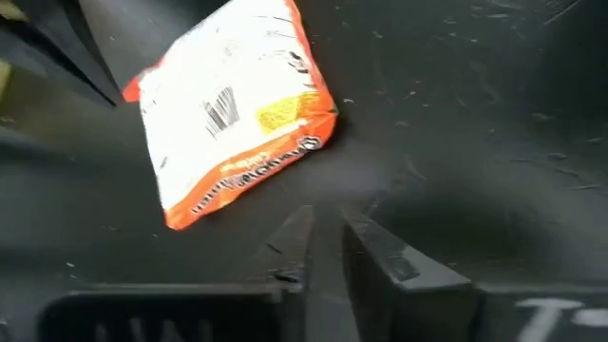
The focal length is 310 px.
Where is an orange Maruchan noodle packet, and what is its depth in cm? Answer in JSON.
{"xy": [233, 96], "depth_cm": 16.7}
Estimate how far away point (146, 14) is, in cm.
24.9
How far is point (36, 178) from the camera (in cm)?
28.9
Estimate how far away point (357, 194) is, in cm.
17.2
